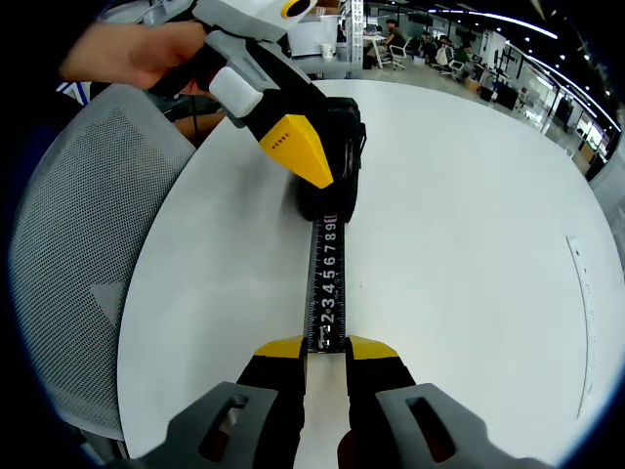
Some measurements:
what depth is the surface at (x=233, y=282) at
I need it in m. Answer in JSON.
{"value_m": 0.149}
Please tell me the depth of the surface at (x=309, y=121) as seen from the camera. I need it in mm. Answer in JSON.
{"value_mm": 121}
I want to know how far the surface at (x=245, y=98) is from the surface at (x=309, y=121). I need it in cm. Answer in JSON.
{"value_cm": 4.6}
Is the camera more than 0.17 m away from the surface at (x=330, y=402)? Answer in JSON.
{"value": false}
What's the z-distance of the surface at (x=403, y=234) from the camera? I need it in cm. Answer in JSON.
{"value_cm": 16.0}
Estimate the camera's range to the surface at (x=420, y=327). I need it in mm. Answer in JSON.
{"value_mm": 121}
